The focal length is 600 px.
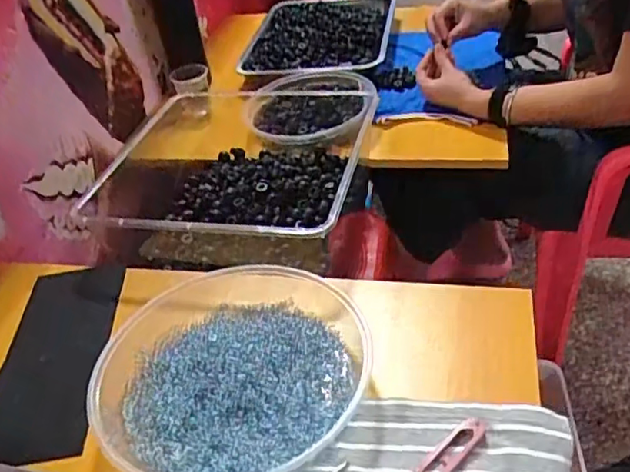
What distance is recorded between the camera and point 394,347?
2.004 feet

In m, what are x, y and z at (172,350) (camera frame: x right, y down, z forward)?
(-0.128, 0.104, 0.545)

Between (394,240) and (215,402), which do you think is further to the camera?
(394,240)

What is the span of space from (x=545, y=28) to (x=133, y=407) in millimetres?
940

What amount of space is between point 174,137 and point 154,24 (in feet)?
0.65

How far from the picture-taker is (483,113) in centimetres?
89.7

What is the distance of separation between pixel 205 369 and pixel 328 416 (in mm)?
114

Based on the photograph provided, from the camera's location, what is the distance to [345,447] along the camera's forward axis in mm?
460

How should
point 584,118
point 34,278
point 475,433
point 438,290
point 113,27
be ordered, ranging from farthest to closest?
point 113,27 → point 584,118 → point 34,278 → point 438,290 → point 475,433

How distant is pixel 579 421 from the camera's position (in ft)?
3.45

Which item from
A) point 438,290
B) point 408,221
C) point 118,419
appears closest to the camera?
point 118,419

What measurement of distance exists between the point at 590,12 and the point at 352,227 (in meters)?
0.45

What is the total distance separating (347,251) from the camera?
74.6 cm

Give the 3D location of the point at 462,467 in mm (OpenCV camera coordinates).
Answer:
(108, 169, 435)

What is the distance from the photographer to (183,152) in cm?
109.7

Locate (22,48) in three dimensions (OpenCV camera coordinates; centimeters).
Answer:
(-36.2, -23.2, 75.9)

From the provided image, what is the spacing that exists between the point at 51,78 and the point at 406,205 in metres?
0.58

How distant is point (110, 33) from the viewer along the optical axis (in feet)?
3.11

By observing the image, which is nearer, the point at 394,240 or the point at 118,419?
the point at 118,419

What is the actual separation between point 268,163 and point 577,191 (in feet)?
1.73

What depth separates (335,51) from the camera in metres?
1.15

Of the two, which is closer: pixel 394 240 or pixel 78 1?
pixel 78 1

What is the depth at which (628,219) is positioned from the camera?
0.89 m
